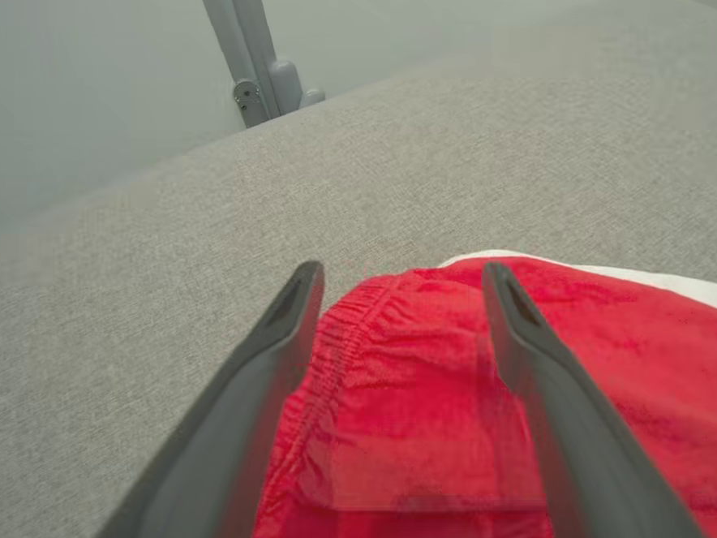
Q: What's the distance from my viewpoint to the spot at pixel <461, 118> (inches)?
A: approx. 11.0 in
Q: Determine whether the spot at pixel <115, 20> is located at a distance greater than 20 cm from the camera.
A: yes
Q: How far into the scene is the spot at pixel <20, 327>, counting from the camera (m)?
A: approx. 0.210 m
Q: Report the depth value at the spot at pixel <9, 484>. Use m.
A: approx. 0.169 m
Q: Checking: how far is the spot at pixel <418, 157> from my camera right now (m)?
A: approx. 0.258 m
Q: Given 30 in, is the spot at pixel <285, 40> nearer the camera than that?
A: yes
